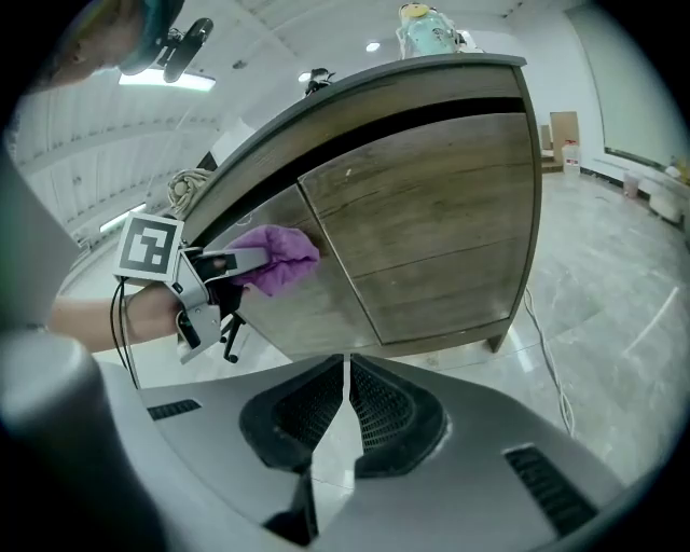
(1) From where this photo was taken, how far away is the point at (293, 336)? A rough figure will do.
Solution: 19 in.
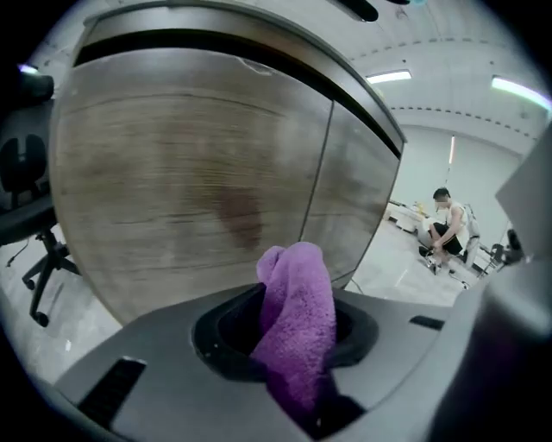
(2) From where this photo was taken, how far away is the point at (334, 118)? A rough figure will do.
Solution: 7 in.
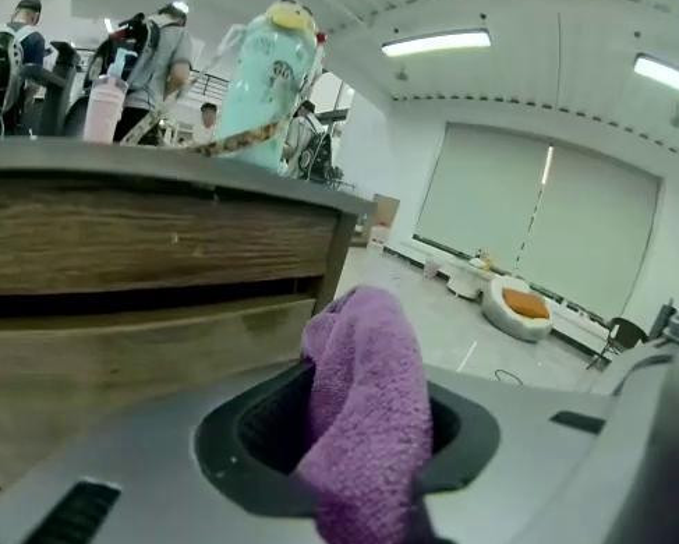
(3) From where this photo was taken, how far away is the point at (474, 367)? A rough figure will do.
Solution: 48 in.
